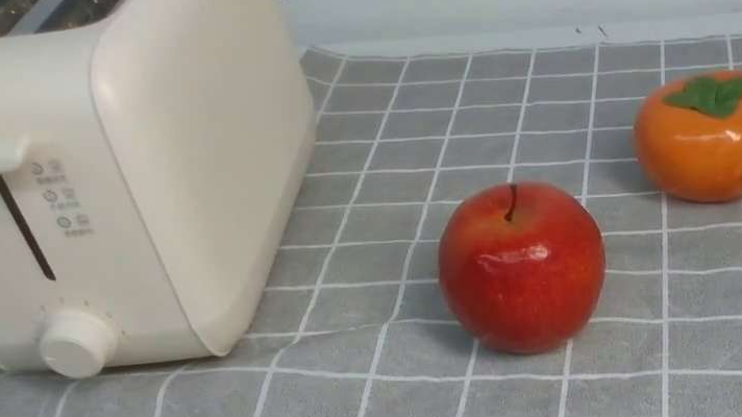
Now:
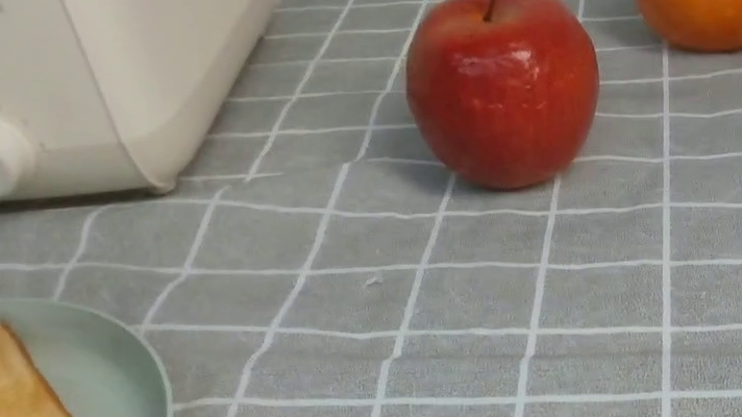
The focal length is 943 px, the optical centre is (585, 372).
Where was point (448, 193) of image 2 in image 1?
[474, 355]
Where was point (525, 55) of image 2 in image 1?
[542, 256]
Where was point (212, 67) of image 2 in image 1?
[264, 238]
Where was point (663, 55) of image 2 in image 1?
[662, 204]
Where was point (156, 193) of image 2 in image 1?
[219, 358]
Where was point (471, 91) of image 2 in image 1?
[495, 286]
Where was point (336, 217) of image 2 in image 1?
[377, 381]
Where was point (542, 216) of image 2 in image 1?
[557, 381]
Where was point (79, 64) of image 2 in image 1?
[158, 270]
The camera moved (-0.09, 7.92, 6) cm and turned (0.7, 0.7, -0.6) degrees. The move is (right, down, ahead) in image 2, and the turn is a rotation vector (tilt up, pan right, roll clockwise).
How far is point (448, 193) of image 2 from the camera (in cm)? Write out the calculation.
Match in image 1: (474, 355)
Lens distortion: small
Corrected for the turn = (474, 355) rotated by (-0.7, -0.7, 0.6) degrees = (462, 365)
Disparity in y = 365 - 193 = 172 px
Pixels from centre = 365 - 372 = -7 px
Depth = (focal length · move down - pixels from centre · move ahead) / disparity = (943 · 7.92 - (-7) · 6) / 172 = (7468.56 - (-42)) / 172 = 7510.56 / 172 = 43.7 cm
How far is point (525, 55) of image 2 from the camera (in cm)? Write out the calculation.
Match in image 1: (542, 256)
Lens distortion: small
Corrected for the turn = (542, 256) rotated by (-0.7, -0.7, 0.6) degrees = (532, 267)
Disparity in y = 267 - 55 = 212 px
Pixels from centre = 267 - 372 = -105 px
Depth = (focal length · move down - pixels from centre · move ahead) / disparity = (943 · 7.92 - (-105) · 6) / 212 = (7468.56 - (-630)) / 212 = 8098.56 / 212 = 38.2 cm
